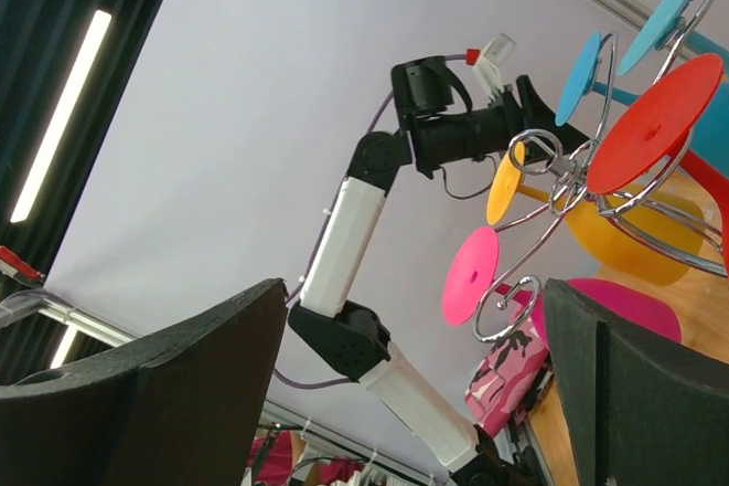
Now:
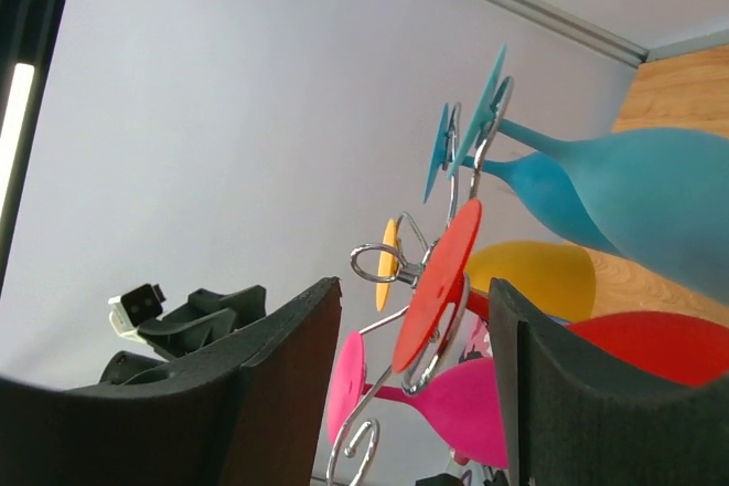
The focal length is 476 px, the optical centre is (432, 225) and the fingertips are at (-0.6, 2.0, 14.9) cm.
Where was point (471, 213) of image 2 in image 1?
[708, 63]
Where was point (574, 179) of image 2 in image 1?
out of view
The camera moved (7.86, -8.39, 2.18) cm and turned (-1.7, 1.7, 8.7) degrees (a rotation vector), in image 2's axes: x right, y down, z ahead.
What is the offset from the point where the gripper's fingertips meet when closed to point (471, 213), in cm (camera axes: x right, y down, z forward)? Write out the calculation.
Same point in image 1: (708, 63)
Lens distortion: small
Corrected for the turn = (708, 63) rotated by (1.7, -1.7, -8.7) degrees = (664, 11)
Parallax in y = 11 - 213 = -202 px
Pixels from centre = 11 - 225 = -214 px
Depth = (focal length * move down - pixels from centre * move ahead) / parallax = (476 * (-8.39) - (-214) * 2.18) / (-202) = (-3993.64 - (-466.52)) / (-202) = -3527.12 / (-202) = 17.5 cm
Right of the camera = (x - centre x) * depth / focal length = (471 - 432) * 17.5 / 476 = 1.4 cm
Down from the camera = (y - centre y) * depth / focal length = (213 - 225) * 17.5 / 476 = -0.4 cm
From the fingertips = (right, down, depth) - fingertips = (1.4, -0.4, 17.5) - (-0.6, 2.0, 14.9) = (2.0, -2.4, 2.6) cm
Is that point where the fingertips would close? no
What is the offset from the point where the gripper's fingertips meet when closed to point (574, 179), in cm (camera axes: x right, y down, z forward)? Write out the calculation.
Same point in image 1: out of view, so can't triangulate
Depth by eye ~ 24.9 cm
Right of the camera = (x - centre x) * depth / focal length = (574 - 432) * 24.9 / 476 = 7.4 cm
Down from the camera = (y - centre y) * depth / focal length = (179 - 225) * 24.9 / 476 = -2.4 cm
From the fingertips = (right, down, depth) - fingertips = (7.4, -2.4, 24.9) - (-0.6, 2.0, 14.9) = (8.0, -4.4, 10.0) cm
Is that point where the fingertips would close? no
